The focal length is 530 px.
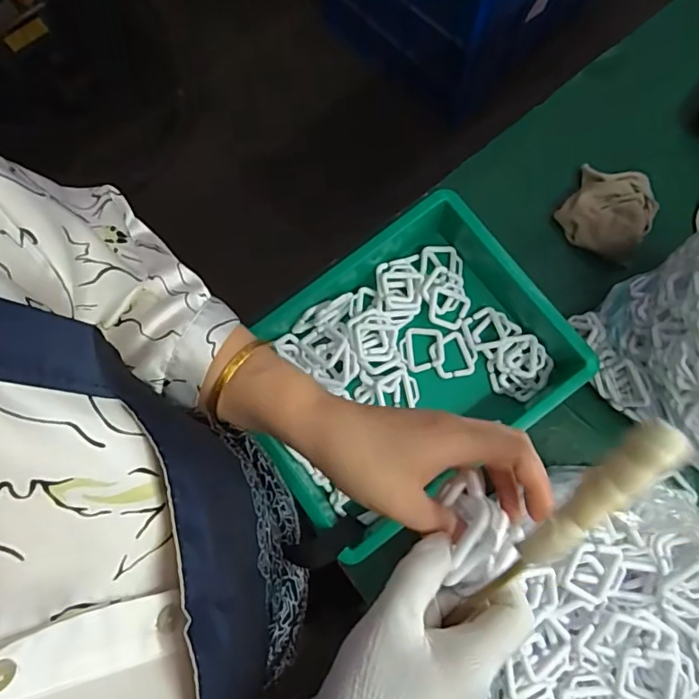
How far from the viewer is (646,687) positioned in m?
0.463

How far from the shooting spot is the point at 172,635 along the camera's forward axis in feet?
0.785

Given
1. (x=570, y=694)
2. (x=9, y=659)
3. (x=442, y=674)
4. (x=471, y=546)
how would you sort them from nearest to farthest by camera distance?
(x=9, y=659) → (x=442, y=674) → (x=471, y=546) → (x=570, y=694)

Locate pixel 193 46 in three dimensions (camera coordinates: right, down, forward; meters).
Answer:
(-0.471, -0.916, 1.600)

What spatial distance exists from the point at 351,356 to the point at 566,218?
32.7 centimetres

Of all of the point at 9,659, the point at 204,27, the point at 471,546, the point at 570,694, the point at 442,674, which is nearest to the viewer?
the point at 9,659

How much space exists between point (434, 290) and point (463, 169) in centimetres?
20.1

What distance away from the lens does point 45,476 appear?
20.6 cm

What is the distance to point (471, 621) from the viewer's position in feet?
0.954

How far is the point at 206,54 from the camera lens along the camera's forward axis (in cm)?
162.9

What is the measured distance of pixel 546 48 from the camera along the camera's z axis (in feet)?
5.526

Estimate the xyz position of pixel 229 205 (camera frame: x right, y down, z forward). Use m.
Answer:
(-0.415, -0.499, 1.834)

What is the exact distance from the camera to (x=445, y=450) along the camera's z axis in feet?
1.006

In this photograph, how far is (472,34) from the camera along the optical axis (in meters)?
1.306

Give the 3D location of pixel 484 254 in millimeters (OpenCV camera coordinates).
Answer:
(168, -118, 660)

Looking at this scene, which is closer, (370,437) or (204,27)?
(370,437)

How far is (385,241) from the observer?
1.979 feet

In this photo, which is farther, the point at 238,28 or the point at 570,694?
the point at 238,28

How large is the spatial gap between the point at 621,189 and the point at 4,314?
68.3 centimetres

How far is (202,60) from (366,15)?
515 mm

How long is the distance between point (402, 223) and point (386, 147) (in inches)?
49.06

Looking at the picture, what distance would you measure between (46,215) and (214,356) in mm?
124

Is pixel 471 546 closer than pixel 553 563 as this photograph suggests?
Yes
